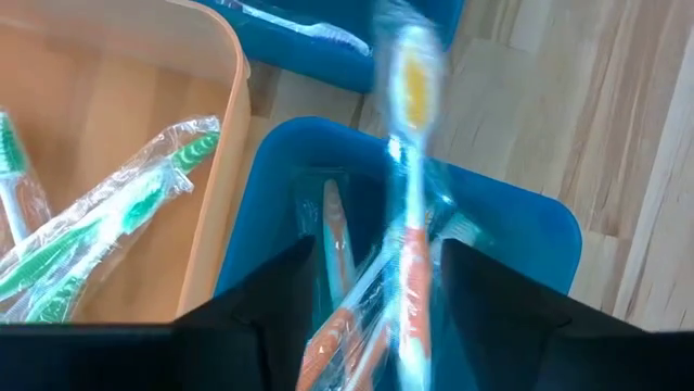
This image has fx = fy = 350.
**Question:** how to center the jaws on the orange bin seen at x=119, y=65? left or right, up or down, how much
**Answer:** left: 0.122 m / up: 0.058 m

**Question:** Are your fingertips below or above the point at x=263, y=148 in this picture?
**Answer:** below

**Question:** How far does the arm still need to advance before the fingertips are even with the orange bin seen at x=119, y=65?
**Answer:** 0.083 m

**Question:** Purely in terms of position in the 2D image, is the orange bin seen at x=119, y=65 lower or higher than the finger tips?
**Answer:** higher

